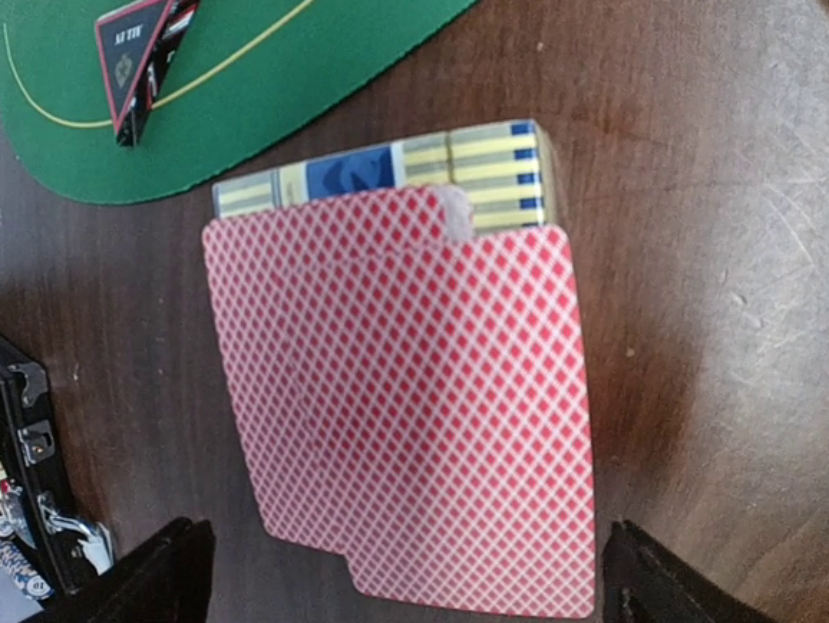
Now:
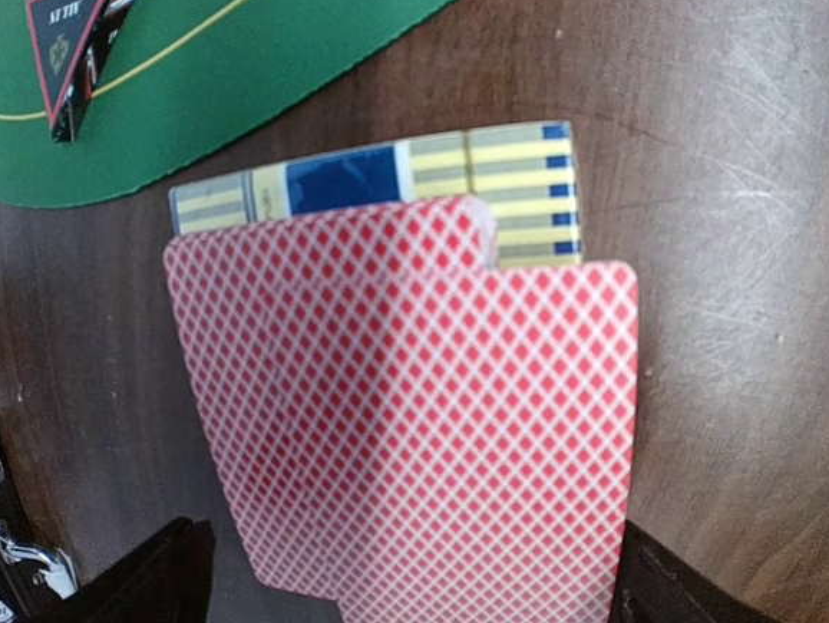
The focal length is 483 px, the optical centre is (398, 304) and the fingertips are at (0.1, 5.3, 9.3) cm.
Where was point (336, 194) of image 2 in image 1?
[345, 187]
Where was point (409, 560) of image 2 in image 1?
[404, 516]
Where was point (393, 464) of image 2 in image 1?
[383, 421]
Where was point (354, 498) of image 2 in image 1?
[355, 456]
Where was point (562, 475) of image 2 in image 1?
[527, 426]
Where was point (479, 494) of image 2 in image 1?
[457, 447]
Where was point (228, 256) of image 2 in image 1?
[253, 233]
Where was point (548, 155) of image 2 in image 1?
[516, 149]
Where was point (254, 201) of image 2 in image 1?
[280, 193]
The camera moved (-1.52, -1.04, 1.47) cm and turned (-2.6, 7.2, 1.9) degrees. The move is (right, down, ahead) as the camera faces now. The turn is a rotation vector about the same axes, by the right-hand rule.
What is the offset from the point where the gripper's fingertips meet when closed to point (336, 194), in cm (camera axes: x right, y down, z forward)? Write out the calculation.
Match in image 1: (345, 187)
Lens distortion: small
Without the rotation = (345, 187) rotated by (2.6, -7.2, -1.9) degrees = (277, 163)
Disparity in x = 277 - 336 = -59 px
Pixels from centre = 277 - 398 = -121 px
Depth = (focal length * move right - pixels from centre * move ahead) / disparity = (483 * (-1.52) - (-121) * 1.47) / (-59) = (-734.16 - (-177.87)) / (-59) = -556.29 / (-59) = 9.4 cm
Right of the camera = (x - centre x) * depth / focal length = (336 - 398) * 9.4 / 483 = -1.2 cm
Down from the camera = (y - centre y) * depth / focal length = (194 - 304) * 9.4 / 483 = -2.1 cm
Offset = (right, down, depth) - fingertips = (-1.2, -2.1, 9.4) - (0.1, 5.3, 9.3) = (-1.3, -7.4, 0.1) cm
Between the fingers? no
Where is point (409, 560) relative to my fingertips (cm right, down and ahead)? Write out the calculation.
Match in image 1: (404, 516)
Lens distortion: too large to triangulate
Depth ≈ 9.0 cm
Right of the camera ≈ 0.2 cm
Down from the camera ≈ 5.3 cm
Offset = (right, down, depth) - fingertips = (0.2, 5.3, 9.0) - (0.1, 5.3, 9.3) = (0.1, 0.0, -0.3) cm
Between the fingers? yes
